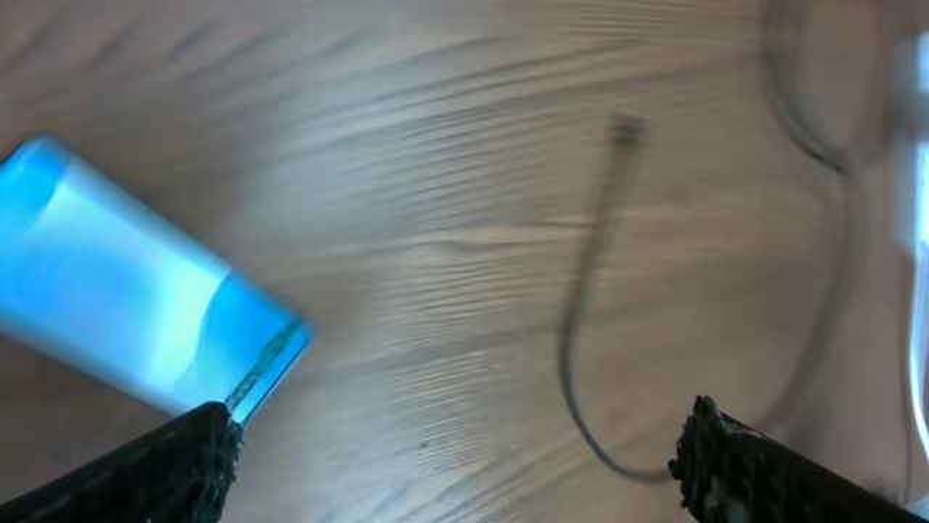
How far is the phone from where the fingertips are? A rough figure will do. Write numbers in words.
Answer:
twenty-one centimetres
